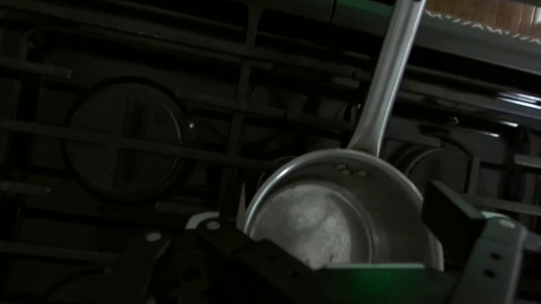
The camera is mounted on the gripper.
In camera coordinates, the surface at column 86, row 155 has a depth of 319 mm.
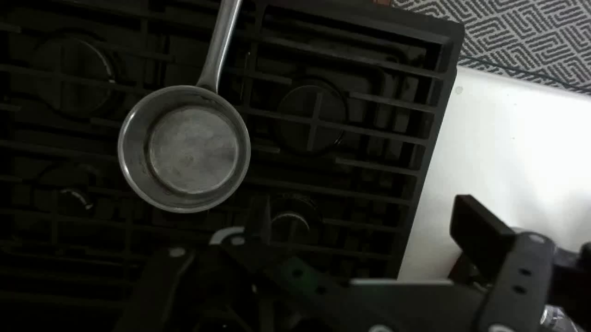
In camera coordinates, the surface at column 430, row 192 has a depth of 589 mm.
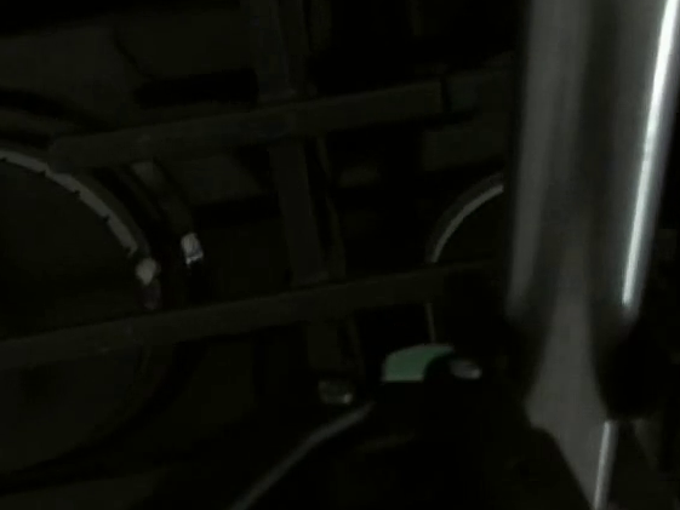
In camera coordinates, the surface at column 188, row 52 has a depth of 278 mm.
